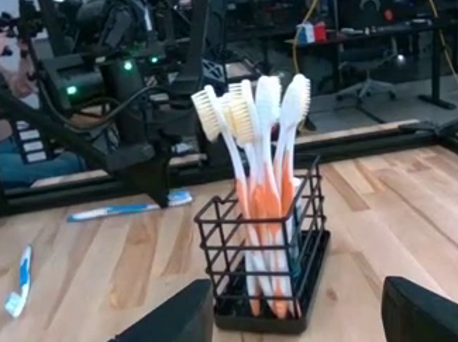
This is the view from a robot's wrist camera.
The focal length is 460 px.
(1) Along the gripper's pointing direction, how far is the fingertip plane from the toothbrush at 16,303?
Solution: Around 29 centimetres.
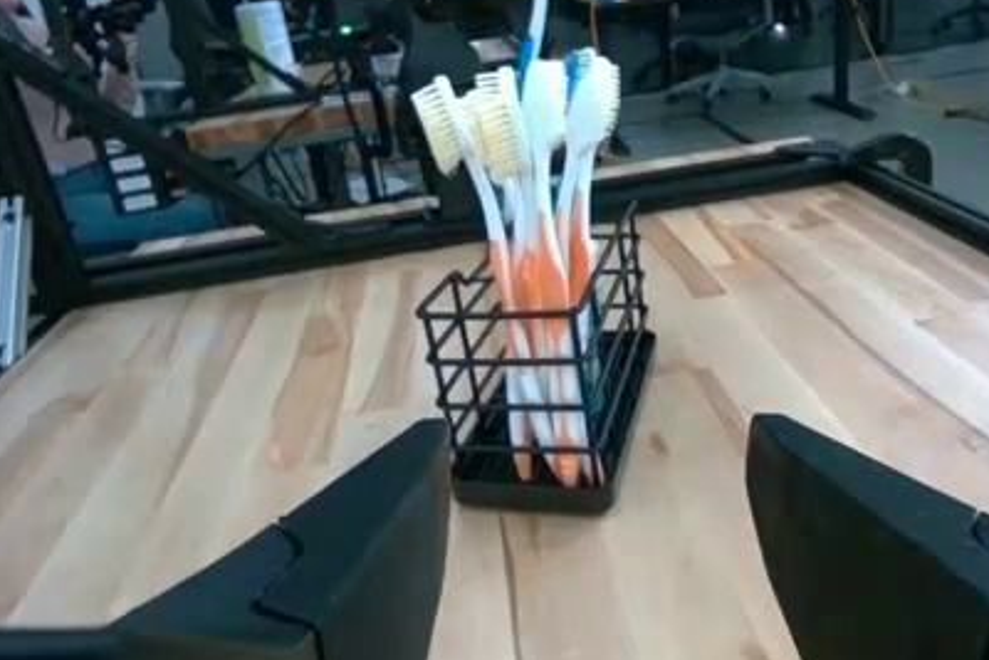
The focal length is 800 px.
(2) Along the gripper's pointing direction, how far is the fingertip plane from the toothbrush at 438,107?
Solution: Around 21 centimetres.
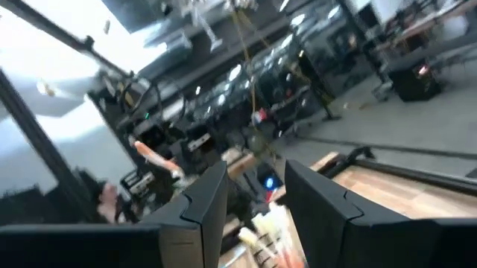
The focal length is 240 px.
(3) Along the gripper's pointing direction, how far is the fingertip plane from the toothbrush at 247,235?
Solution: Around 19 centimetres.
